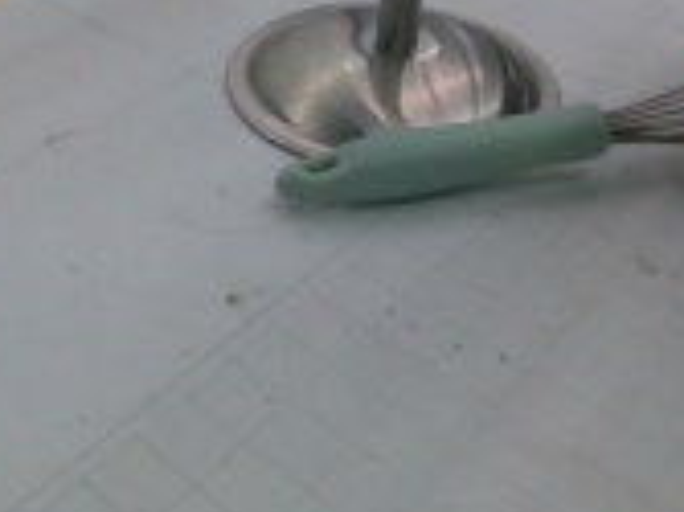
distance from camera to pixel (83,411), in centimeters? The depth is 26.0 cm.
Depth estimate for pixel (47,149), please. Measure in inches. It's roughly 14.2 in from the lens.
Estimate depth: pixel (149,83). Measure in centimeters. Depth: 40.7 cm.
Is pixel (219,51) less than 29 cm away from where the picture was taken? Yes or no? No.
